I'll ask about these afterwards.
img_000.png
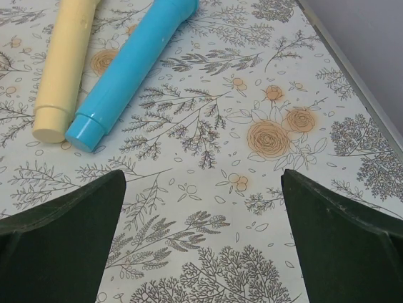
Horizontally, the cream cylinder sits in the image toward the left.
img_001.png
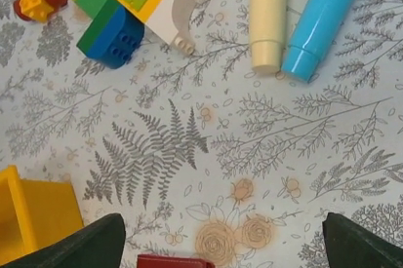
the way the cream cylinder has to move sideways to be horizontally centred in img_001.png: left.
